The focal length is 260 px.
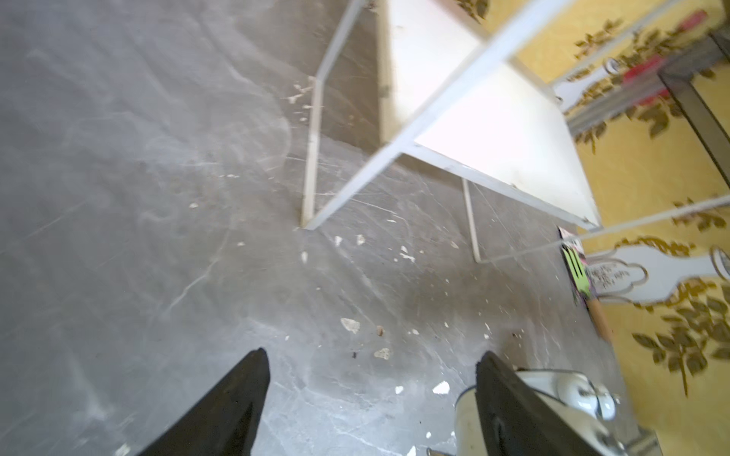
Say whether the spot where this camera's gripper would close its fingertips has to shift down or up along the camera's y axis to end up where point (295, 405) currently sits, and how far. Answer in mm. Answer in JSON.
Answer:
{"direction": "down", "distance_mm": 95}

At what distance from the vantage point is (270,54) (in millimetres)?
319

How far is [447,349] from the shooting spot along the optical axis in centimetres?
31.9

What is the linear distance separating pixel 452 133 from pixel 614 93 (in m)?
0.850

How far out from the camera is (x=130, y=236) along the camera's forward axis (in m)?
0.193

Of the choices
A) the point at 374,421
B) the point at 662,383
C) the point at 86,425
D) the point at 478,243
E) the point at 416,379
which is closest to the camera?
the point at 86,425

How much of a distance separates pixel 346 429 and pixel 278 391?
72 mm

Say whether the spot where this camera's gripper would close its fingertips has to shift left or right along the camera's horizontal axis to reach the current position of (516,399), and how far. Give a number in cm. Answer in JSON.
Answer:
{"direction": "right", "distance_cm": 4.1}

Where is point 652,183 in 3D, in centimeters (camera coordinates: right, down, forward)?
(69.7, -8.5, 62.0)

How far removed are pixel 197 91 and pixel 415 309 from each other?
0.326m

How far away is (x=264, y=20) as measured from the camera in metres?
0.331

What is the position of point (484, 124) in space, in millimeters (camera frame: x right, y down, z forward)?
(94, -73, 205)

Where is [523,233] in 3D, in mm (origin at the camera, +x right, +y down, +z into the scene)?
(318, 23, 517)

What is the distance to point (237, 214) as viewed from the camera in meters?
0.239

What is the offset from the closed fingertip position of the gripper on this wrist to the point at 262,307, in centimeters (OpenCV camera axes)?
(-9.3, 2.1, 13.0)

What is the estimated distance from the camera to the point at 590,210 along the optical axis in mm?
278

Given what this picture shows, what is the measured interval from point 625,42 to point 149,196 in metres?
0.926

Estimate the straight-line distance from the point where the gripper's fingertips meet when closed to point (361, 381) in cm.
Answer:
18.3

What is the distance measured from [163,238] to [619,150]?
0.994 metres

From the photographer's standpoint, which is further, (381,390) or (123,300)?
(381,390)

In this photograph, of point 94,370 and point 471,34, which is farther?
point 471,34

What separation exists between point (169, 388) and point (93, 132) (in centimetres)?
19.4

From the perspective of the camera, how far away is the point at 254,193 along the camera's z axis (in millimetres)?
253

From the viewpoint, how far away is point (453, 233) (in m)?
0.397

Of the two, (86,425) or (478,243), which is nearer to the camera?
(86,425)

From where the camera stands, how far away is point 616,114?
708mm

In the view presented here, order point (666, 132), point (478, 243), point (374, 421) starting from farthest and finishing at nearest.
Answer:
point (666, 132)
point (478, 243)
point (374, 421)
